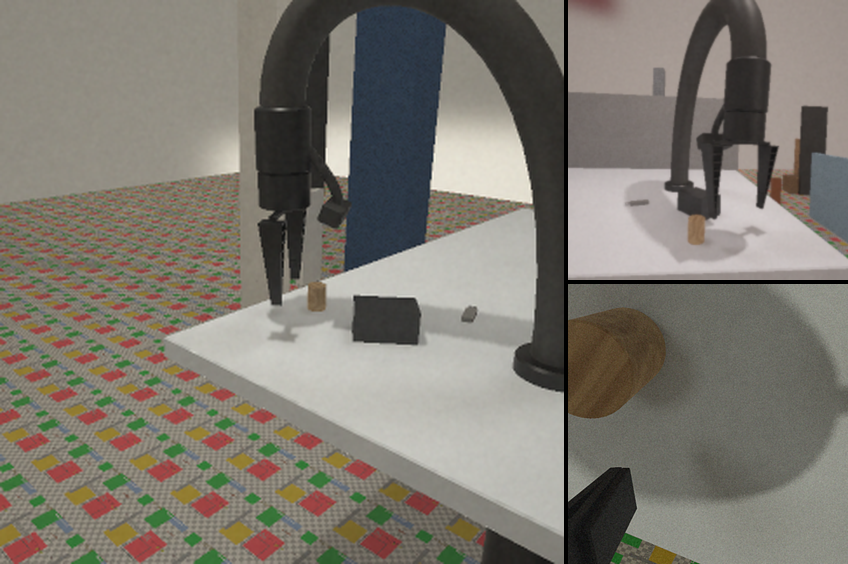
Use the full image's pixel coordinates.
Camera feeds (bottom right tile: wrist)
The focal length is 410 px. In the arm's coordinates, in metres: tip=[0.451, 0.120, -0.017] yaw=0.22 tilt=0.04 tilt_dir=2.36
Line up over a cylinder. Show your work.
Cylinder: pixel (598, 361)
Going straight down, the gripper lands at: (796, 424)
Offset right in the picture ≈ -0.055 m
Offset up in the picture ≈ 0.034 m
Picture right, in the arm's axes = (cos(yaw), sin(yaw)) = (cos(0.22), sin(0.22)) = (0.976, 0.218)
Picture up, in the arm's axes = (-sin(yaw), cos(yaw)) = (-0.218, 0.976)
Move = offset right × picture right + offset up × picture up = -0.055 × (0.976, 0.218) + 0.034 × (-0.218, 0.976) = (-0.061, 0.021) m
Target = tip + move = (0.451, 0.120) + (-0.061, 0.021) = (0.390, 0.141) m
Distance to move = √((-0.061)² + 0.021²) = 0.065 m
Lined up already (within 0.02 m)? 0.065 ≥ 0.02, so no
